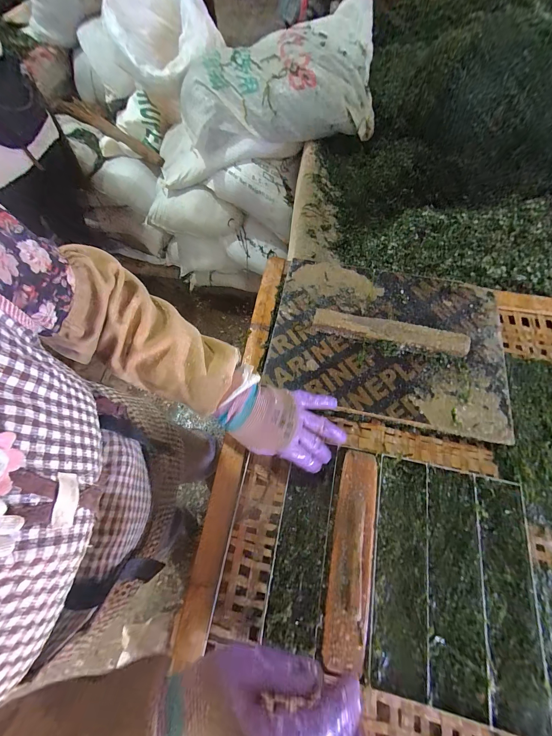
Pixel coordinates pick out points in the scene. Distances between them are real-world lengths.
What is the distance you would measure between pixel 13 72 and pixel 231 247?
0.762m

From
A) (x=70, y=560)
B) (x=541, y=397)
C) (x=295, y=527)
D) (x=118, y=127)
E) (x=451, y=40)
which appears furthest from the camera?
(x=118, y=127)

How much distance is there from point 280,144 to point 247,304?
0.812m

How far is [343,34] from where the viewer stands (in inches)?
32.35

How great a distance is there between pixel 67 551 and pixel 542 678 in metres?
0.492

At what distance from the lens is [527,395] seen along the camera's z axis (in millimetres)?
462

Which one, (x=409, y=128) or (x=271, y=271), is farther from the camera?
(x=409, y=128)

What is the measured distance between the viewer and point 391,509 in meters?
0.402

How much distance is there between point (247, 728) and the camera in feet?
0.664

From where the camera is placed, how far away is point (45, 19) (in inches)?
42.13

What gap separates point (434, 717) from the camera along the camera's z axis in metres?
0.339

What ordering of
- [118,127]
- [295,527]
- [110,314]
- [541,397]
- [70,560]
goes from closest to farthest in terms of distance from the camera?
[70,560], [110,314], [295,527], [541,397], [118,127]

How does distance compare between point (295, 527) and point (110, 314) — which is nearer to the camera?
point (110, 314)

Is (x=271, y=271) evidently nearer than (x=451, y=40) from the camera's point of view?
Yes

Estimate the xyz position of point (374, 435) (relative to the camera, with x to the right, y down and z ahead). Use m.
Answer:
(0.149, 0.100, 0.454)

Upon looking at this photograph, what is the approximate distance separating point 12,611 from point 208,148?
117.4cm

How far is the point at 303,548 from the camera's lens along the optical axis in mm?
383

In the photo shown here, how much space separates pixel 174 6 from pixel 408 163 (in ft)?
3.181

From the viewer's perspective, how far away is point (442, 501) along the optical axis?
408 mm

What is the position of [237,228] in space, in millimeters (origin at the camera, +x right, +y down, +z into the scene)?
(-160, -578, 1176)

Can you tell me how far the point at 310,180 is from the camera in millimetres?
841

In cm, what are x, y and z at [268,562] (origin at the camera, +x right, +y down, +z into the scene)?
(-1.1, 25.4, 39.8)

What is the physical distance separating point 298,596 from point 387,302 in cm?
45.0
